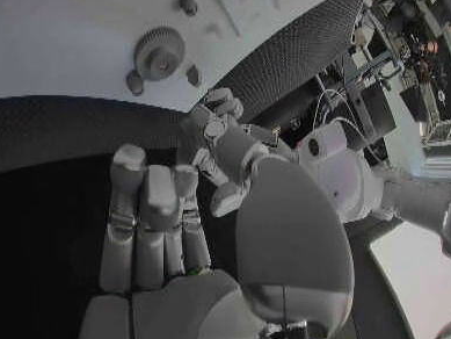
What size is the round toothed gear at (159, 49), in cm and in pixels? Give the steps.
True span ≈ 4.9 cm
Edge pixels: (159, 27), (159, 79)
Span in the image = 79 - 27 = 52 px
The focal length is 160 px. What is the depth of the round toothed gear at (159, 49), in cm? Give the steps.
Depth = focal length * true span / span in the image = 160 * 4.9 / 52 = 15.1 cm
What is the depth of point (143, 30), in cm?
12.1
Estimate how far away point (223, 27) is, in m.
0.164
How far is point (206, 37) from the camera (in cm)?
17.1
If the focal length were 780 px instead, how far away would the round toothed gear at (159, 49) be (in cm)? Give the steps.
Depth = focal length * true span / span in the image = 780 * 4.9 / 52 = 73.5 cm
